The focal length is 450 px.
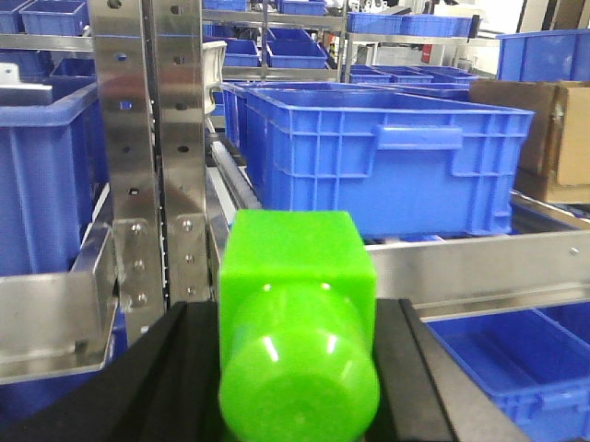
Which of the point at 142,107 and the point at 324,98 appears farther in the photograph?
the point at 324,98

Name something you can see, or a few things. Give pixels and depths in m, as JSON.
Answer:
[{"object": "green block", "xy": [298, 275], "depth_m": 0.086}]

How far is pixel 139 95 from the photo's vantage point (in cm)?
48.7

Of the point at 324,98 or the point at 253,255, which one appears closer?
the point at 253,255

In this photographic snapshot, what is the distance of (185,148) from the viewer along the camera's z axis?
0.529 meters

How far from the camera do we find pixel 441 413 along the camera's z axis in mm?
71

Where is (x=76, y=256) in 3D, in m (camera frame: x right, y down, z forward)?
(-0.203, 0.055, 0.446)

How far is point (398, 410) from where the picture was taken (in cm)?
7.4

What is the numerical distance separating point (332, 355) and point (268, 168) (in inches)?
21.68

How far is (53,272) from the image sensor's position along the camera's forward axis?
42.0 centimetres

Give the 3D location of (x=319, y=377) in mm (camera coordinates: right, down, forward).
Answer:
(6, 29, 76)

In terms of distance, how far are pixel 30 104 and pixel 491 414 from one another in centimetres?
44.2

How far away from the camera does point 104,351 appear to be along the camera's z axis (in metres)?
0.454

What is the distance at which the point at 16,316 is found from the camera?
41.2cm

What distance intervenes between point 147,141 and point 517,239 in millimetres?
481

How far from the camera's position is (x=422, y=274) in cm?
56.9

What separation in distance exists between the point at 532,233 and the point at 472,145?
0.749 ft

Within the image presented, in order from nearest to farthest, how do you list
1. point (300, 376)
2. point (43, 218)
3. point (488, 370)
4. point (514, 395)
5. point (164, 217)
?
1. point (300, 376)
2. point (43, 218)
3. point (164, 217)
4. point (514, 395)
5. point (488, 370)
